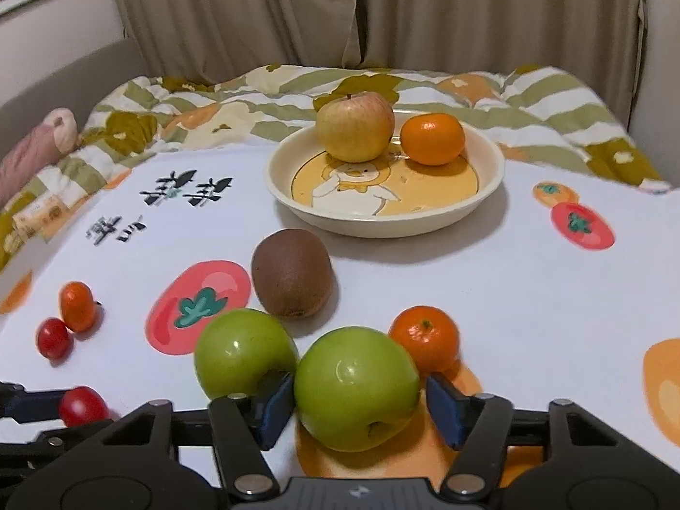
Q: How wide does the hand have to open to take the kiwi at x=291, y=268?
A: Approximately 48 mm
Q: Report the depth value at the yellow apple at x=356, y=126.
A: Approximately 283 mm
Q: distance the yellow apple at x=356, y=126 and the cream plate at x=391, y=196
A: Approximately 69 mm
